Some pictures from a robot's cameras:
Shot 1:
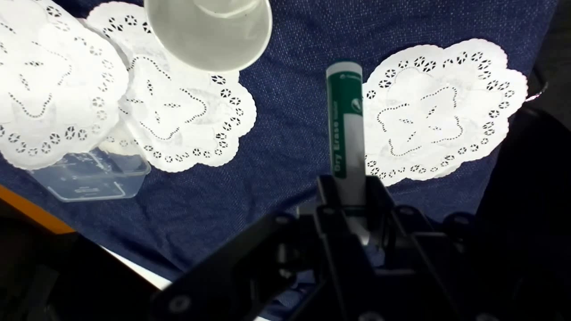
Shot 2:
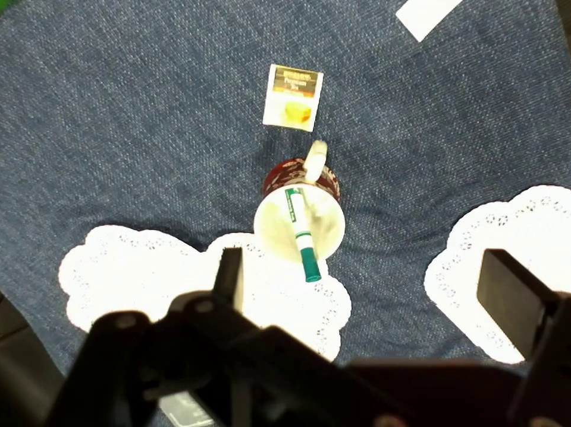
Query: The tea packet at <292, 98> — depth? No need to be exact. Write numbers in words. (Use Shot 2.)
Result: forty-eight centimetres
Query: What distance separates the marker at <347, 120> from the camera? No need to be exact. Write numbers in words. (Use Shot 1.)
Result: seventeen centimetres
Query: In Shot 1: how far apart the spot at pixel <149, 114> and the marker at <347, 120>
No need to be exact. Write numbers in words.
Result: thirty-four centimetres
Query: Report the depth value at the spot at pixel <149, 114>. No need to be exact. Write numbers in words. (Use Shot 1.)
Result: forty-three centimetres
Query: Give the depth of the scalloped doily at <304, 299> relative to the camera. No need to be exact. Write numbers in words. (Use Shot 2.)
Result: fifty-nine centimetres
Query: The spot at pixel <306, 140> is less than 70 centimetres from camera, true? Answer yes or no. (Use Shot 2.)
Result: yes
